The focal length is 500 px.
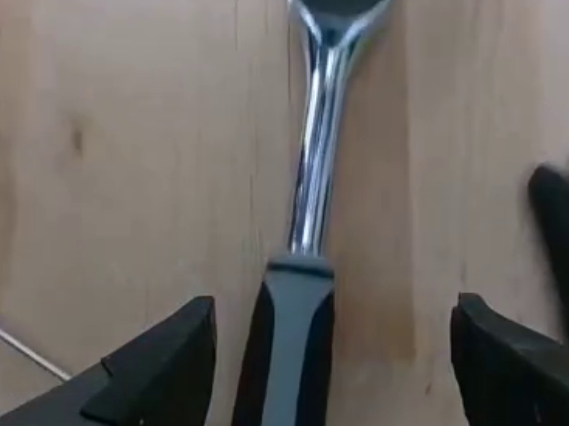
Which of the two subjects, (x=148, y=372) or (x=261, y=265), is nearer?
(x=148, y=372)

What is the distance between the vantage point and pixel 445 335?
0.151 m

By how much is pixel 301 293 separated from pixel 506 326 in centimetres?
6.0

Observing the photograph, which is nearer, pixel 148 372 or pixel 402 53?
pixel 148 372

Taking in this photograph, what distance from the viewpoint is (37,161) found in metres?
0.171

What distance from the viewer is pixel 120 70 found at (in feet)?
0.570

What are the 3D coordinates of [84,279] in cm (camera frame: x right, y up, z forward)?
(-6.5, -2.2, 16.3)

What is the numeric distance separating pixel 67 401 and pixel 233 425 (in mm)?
86

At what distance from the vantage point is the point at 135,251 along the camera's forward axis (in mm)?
163

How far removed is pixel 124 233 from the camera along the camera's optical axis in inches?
6.47

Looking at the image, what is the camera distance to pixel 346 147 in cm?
16.3

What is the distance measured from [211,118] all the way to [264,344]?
77 mm

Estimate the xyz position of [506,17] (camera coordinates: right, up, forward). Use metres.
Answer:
(0.073, 0.064, 0.166)

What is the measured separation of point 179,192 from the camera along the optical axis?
6.50 inches

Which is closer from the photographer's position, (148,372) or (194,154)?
(148,372)

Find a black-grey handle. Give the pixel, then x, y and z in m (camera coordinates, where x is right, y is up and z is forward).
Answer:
(279, 378), at (-0.001, -0.045, 0.133)

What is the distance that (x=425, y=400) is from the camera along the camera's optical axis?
0.487ft

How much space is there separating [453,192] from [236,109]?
0.247ft
